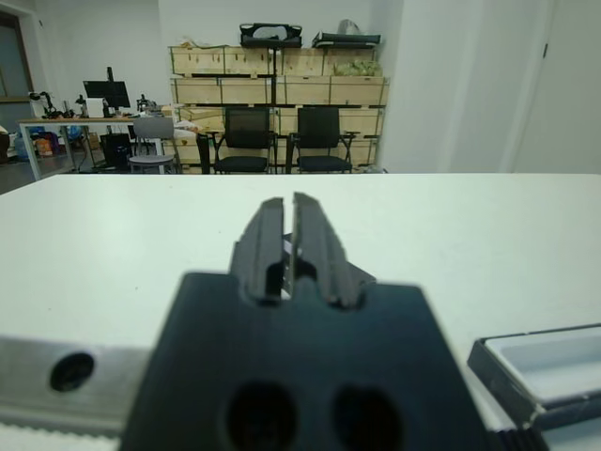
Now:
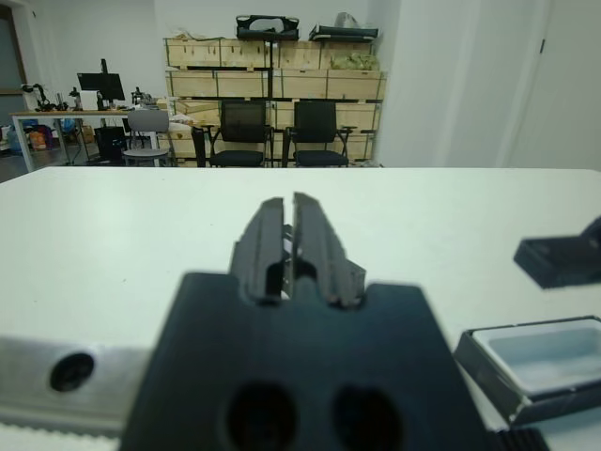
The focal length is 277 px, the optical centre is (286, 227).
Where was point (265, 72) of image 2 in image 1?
[268, 79]
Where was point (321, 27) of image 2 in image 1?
[324, 34]
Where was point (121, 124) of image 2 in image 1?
[127, 131]
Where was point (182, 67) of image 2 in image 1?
[187, 74]
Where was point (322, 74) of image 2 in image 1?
[325, 81]
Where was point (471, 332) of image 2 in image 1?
[484, 340]
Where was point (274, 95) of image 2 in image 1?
[278, 101]
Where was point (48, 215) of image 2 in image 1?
[58, 223]
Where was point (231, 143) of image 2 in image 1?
[235, 149]
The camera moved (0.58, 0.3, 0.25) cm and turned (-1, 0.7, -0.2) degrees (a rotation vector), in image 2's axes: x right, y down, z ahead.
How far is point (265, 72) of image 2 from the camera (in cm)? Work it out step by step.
Same point in image 1: (268, 79)
Lens distortion: small
Without the rotation = (268, 79) rotated by (1, -0.7, 0.2) degrees = (265, 73)
Parallax in y = 73 − 72 = 1 px, too small to triangulate
Estimated depth ≈ 329.4 cm
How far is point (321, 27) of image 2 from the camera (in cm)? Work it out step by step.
Same point in image 1: (324, 34)
Lens distortion: small
Without the rotation = (324, 34) rotated by (1, -0.7, 0.2) degrees = (322, 27)
Parallax in x = 322 − 321 = 1 px, too small to triangulate
Estimated depth ≈ 306.8 cm
